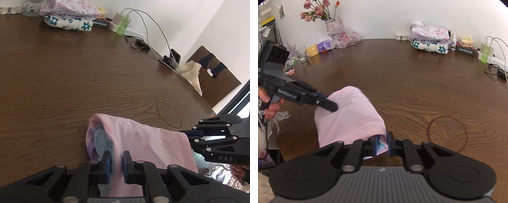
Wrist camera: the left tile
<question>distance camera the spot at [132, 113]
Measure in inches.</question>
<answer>10.8</answer>
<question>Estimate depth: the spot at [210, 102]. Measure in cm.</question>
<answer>90.0</answer>
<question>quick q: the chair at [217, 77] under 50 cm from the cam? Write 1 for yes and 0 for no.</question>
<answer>0</answer>
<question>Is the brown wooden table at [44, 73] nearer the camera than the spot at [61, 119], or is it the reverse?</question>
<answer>spot at [61, 119]</answer>
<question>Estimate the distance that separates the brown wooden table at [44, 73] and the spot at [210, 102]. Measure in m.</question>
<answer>0.963</answer>
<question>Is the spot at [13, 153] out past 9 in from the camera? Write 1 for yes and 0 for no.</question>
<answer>0</answer>
